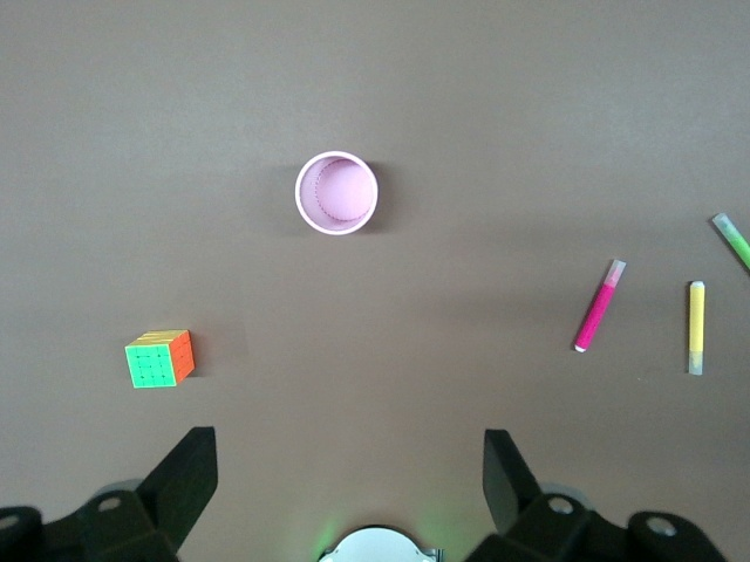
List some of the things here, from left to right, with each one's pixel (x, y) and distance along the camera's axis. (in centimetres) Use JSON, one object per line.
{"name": "rubik's cube", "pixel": [157, 358], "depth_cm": 58.7}
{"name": "pink cup", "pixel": [336, 192], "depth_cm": 58.3}
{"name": "pink marker", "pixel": [592, 322], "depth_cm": 60.6}
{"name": "yellow marker", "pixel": [696, 289], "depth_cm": 58.9}

